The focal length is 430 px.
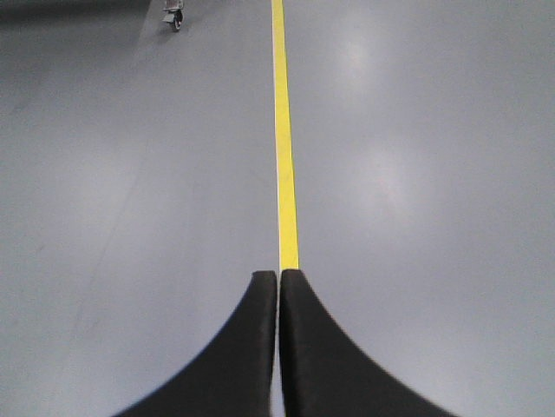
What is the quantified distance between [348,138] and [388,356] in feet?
2.473

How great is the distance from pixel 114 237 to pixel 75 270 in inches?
5.51

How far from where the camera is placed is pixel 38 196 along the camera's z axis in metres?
1.460

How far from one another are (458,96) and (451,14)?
590mm

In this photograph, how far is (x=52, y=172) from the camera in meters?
1.528

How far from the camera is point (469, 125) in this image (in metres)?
1.509

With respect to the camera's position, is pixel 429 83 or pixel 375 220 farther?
pixel 429 83

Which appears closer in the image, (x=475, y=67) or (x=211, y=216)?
(x=211, y=216)

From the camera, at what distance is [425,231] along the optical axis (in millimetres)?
1251

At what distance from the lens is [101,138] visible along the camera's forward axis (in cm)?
161.9

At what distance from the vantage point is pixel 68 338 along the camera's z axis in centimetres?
113.4

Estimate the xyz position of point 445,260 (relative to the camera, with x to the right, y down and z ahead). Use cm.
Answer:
(46.2, 18.2, 118.8)

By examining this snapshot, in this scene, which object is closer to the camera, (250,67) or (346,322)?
(346,322)

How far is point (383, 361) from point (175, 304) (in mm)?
558

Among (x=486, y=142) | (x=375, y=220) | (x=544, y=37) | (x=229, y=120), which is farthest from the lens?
(x=544, y=37)

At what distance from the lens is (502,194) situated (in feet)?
4.316

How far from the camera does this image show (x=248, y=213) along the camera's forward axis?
1343mm

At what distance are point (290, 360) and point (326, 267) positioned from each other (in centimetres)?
113.3

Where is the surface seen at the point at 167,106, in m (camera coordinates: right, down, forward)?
(-0.438, -0.350, 1.710)

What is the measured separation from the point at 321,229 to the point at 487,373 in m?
0.548

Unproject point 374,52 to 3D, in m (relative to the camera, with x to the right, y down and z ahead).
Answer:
(0.408, -0.600, 1.820)

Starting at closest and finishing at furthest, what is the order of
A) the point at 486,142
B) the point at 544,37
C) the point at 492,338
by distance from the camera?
the point at 492,338
the point at 486,142
the point at 544,37

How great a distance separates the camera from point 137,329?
3.716ft
